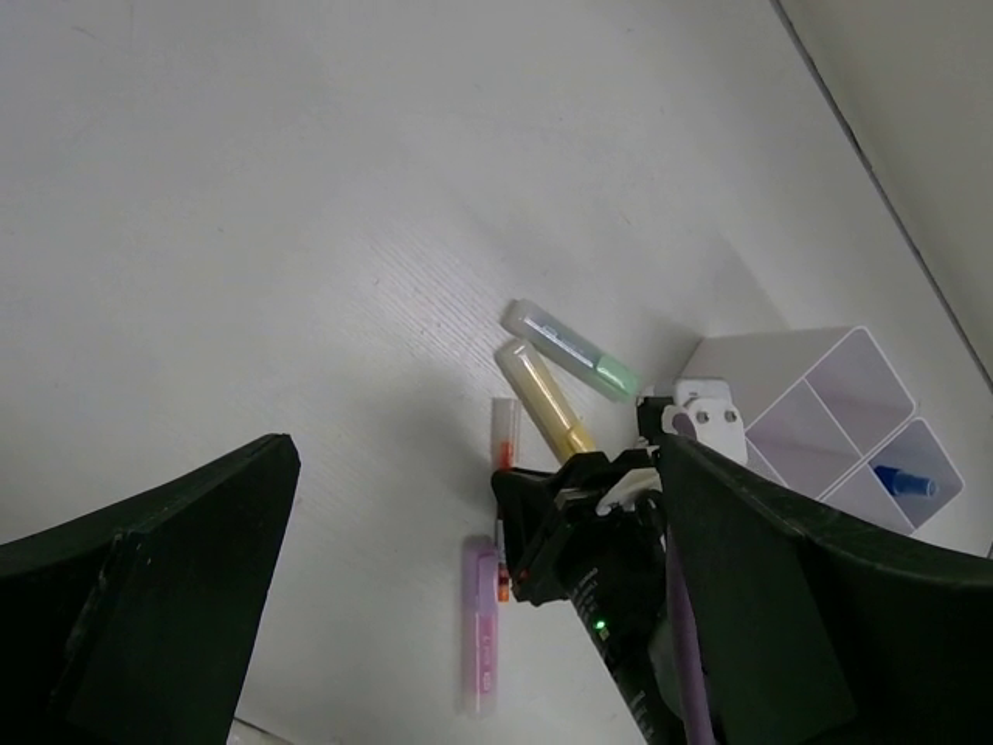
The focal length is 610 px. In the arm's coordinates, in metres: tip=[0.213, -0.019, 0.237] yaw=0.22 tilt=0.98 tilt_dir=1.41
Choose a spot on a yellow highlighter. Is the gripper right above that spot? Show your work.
Yellow highlighter: pixel (529, 376)
Where the gripper would land: (299, 406)
Error right in the image ≈ 0.151 m
Error up in the image ≈ 0.017 m
Image right, in the arm's axes = (cos(yaw), sin(yaw)) = (cos(0.22), sin(0.22)) = (0.976, 0.218)
Image up, in the arm's axes = (-sin(yaw), cos(yaw)) = (-0.218, 0.976)
Move = error right × image right + error up × image up = 0.151 × (0.976, 0.218) + 0.017 × (-0.218, 0.976) = (0.144, 0.050) m
Goal = tip + move = (0.213, -0.019) + (0.144, 0.050) = (0.357, 0.031) m
Length of the move = √(0.144² + 0.050²) = 0.152 m
Lined up (within 0.02 m)? 0.152 ≥ 0.02, so no
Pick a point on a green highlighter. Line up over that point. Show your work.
Green highlighter: pixel (574, 353)
Where the gripper would land: (299, 406)
Error right in the image ≈ 0.187 m
Error up in the image ≈ 0.033 m
Image right, in the arm's axes = (cos(yaw), sin(yaw)) = (cos(0.22), sin(0.22)) = (0.976, 0.218)
Image up, in the arm's axes = (-sin(yaw), cos(yaw)) = (-0.218, 0.976)
Move = error right × image right + error up × image up = 0.187 × (0.976, 0.218) + 0.033 × (-0.218, 0.976) = (0.175, 0.073) m
Goal = tip + move = (0.213, -0.019) + (0.175, 0.073) = (0.388, 0.054) m
Length of the move = √(0.175² + 0.073²) = 0.190 m
Lined up before moving (within 0.02 m)? 0.190 ≥ 0.02, so no
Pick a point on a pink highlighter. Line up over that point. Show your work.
Pink highlighter: pixel (481, 562)
Where the gripper would land: (299, 406)
Error right in the image ≈ 0.115 m
Error up in the image ≈ -0.107 m
Image right, in the arm's axes = (cos(yaw), sin(yaw)) = (cos(0.22), sin(0.22)) = (0.976, 0.218)
Image up, in the arm's axes = (-sin(yaw), cos(yaw)) = (-0.218, 0.976)
Move = error right × image right + error up × image up = 0.115 × (0.976, 0.218) + (-0.107) × (-0.218, 0.976) = (0.136, -0.079) m
Goal = tip + move = (0.213, -0.019) + (0.136, -0.079) = (0.349, -0.098) m
Length of the move = √(0.136² + (-0.079)²) = 0.157 m
Lined up before moving (within 0.02 m)? 0.157 ≥ 0.02, so no
